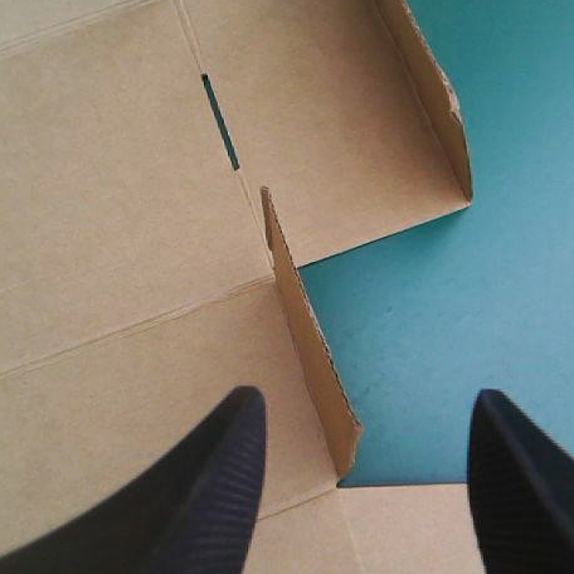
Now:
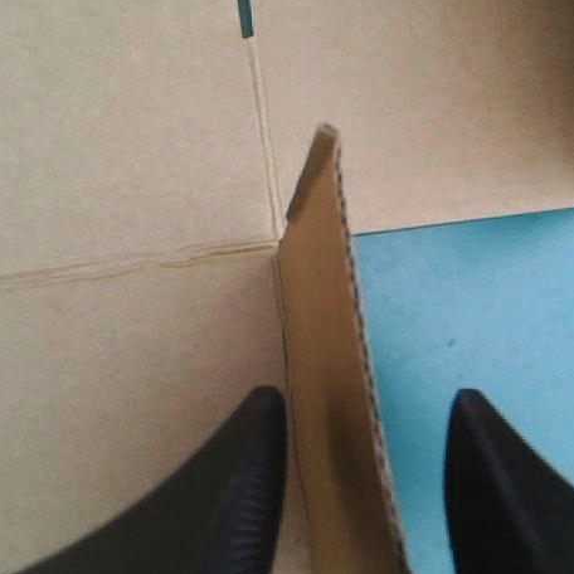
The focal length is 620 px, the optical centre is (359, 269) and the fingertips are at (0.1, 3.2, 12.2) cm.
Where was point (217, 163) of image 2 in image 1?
[232, 239]
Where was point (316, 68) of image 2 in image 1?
[278, 176]
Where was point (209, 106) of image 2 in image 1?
[223, 210]
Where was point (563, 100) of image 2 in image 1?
[422, 158]
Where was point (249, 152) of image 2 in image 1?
[250, 229]
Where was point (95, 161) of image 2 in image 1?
[166, 255]
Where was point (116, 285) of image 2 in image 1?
[189, 319]
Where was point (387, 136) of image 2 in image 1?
[325, 202]
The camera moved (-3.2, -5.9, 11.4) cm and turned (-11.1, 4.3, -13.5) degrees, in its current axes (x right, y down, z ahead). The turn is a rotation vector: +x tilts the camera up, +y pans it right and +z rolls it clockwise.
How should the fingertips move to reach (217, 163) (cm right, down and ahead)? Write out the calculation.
In image 1: (232, 239)
Lens distortion: small
Corrected for the turn = (232, 239) rotated by (11.1, -4.3, 13.5) degrees = (204, 79)
Parallax in y = 79 - 163 = -84 px
Pixels from centre = 79 - 269 = -190 px
Depth = (focal length * move down - pixels from centre * move ahead) / parallax = (620 * (-5.9) - (-190) * 11.4) / (-84) = (-3658 - (-2166)) / (-84) = -1492 / (-84) = 17.8 cm
Right of the camera = (x - centre x) * depth / focal length = (217 - 359) * 17.8 / 620 = -4.1 cm
Down from the camera = (y - centre y) * depth / focal length = (163 - 269) * 17.8 / 620 = -3.0 cm
Offset = (right, down, depth) - fingertips = (-4.1, -3.0, 17.8) - (0.1, 3.2, 12.2) = (-4.2, -6.2, 5.6) cm
Is that point where the fingertips would close? no
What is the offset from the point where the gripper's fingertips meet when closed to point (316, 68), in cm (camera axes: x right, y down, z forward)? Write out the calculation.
In image 1: (278, 176)
Lens distortion: small
Corrected for the turn = (278, 176) rotated by (11.1, -4.3, 13.5) degrees = (265, 23)
Parallax in x = 265 - 316 = -51 px
Pixels from centre = 265 - 359 = -94 px
Depth = (focal length * move right - pixels from centre * move ahead) / parallax = (620 * (-3.2) - (-94) * 11.4) / (-51) = (-1984 - (-1071.6)) / (-51) = -912.4 / (-51) = 17.9 cm
Right of the camera = (x - centre x) * depth / focal length = (316 - 359) * 17.9 / 620 = -1.2 cm
Down from the camera = (y - centre y) * depth / focal length = (68 - 269) * 17.9 / 620 = -5.8 cm
Offset = (right, down, depth) - fingertips = (-1.2, -5.8, 17.9) - (0.1, 3.2, 12.2) = (-1.3, -9.0, 5.7) cm
Is that point where the fingertips would close? no
